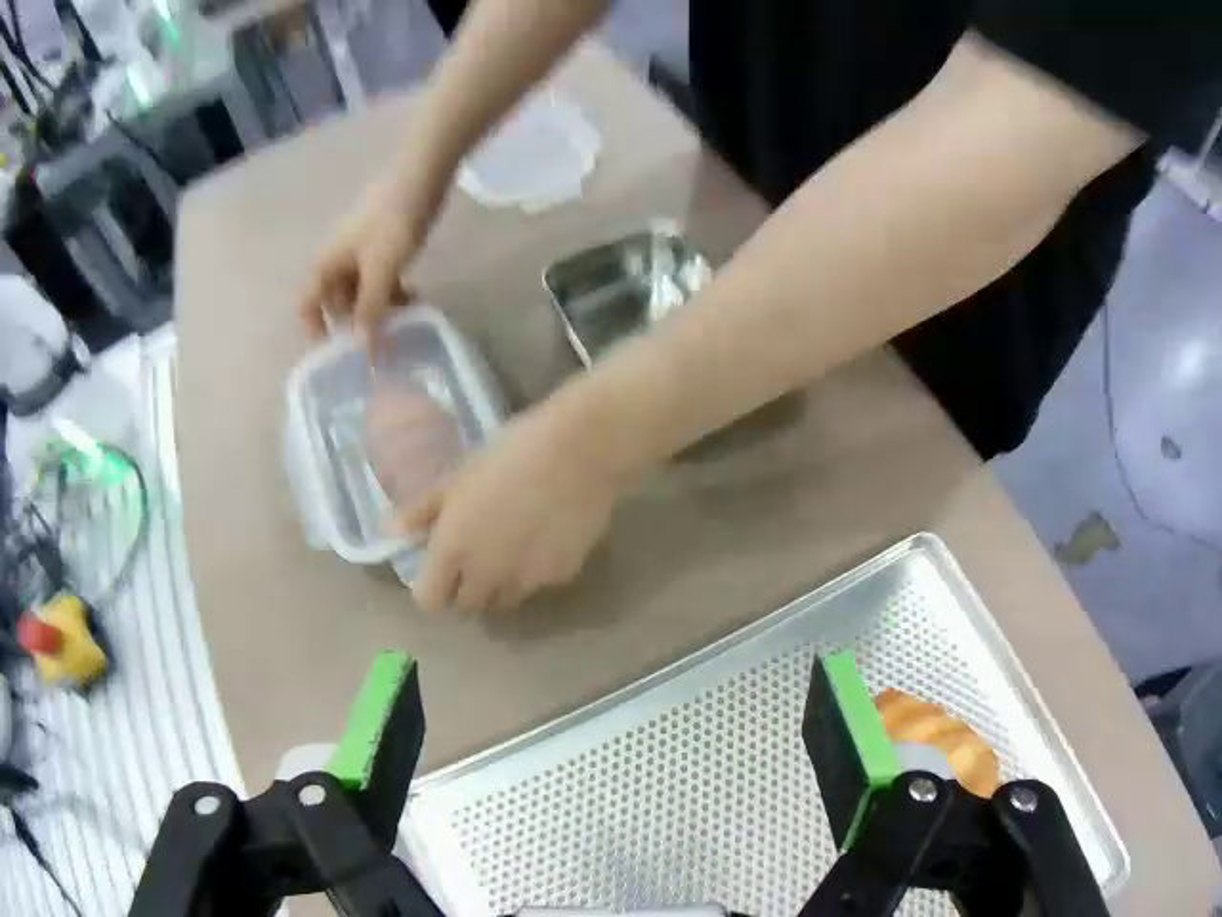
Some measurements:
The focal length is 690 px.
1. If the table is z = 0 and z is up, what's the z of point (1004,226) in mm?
It's 235 millimetres up.
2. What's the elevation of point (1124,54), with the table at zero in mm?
It's 330 millimetres up.
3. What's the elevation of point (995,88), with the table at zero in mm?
Its height is 289 millimetres.
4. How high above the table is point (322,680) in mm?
Its height is 0 millimetres.
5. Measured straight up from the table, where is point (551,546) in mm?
Its height is 93 millimetres.
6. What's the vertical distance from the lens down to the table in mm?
It's 440 millimetres up.
